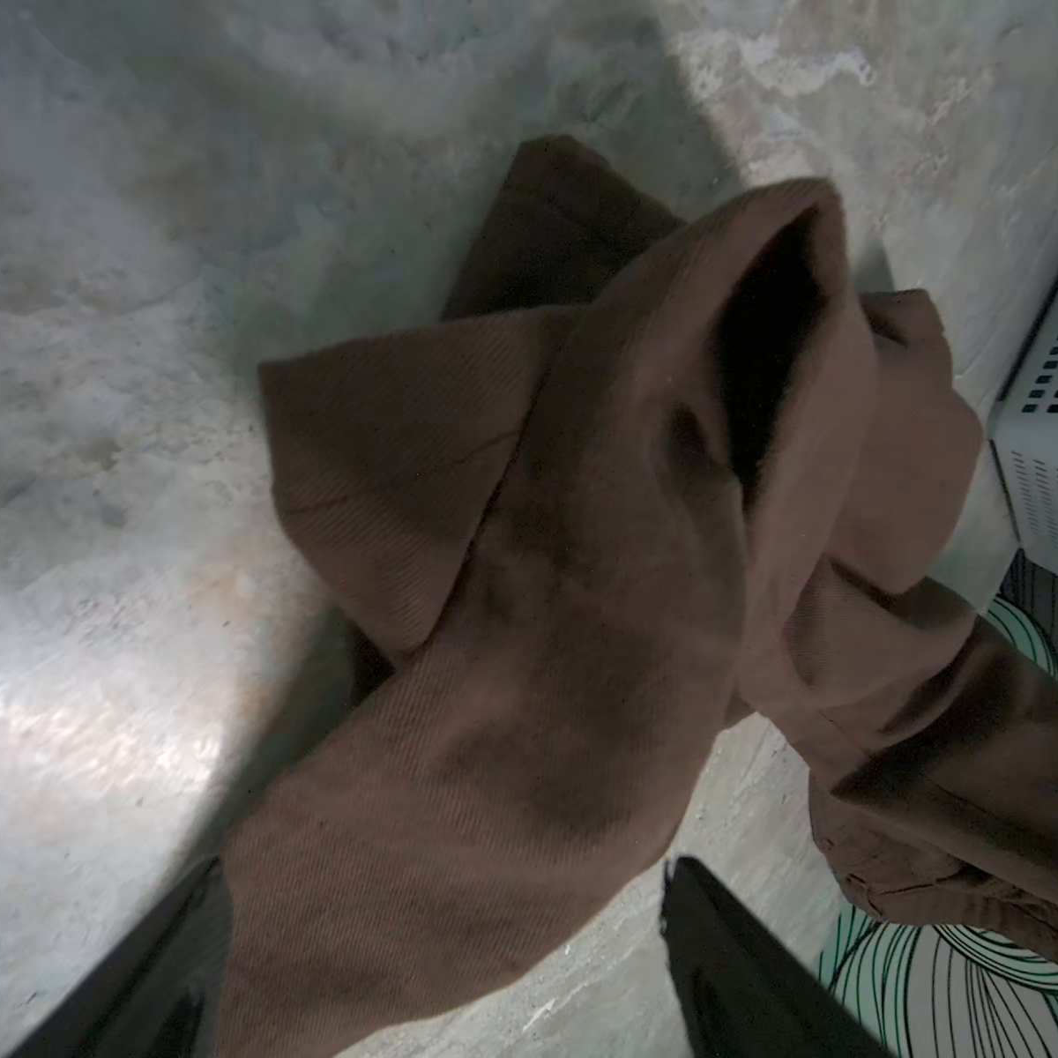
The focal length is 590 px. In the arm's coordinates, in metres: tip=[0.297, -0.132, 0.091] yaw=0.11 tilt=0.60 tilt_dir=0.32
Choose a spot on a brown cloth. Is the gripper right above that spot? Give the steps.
Brown cloth: at (528, 640)
Going straight down, the gripper lands at: (265, 651)
Error right in the picture ≈ 0.045 m
Error up in the picture ≈ 0.013 m
Picture right, in the arm's axes = (cos(yaw), sin(yaw)) = (cos(0.11), sin(0.11)) = (0.994, 0.110)
Picture up, in the arm's axes = (-sin(yaw), cos(yaw)) = (-0.110, 0.994)
Move = error right × picture right + error up × picture up = 0.045 × (0.994, 0.110) + 0.013 × (-0.110, 0.994) = (0.043, 0.018) m
Goal = tip + move = (0.297, -0.132) + (0.043, 0.018) = (0.340, -0.114) m
Length of the move = √(0.043² + 0.018²) = 0.047 m
Lined up (within 0.02 m)? 0.047 ≥ 0.02, so no
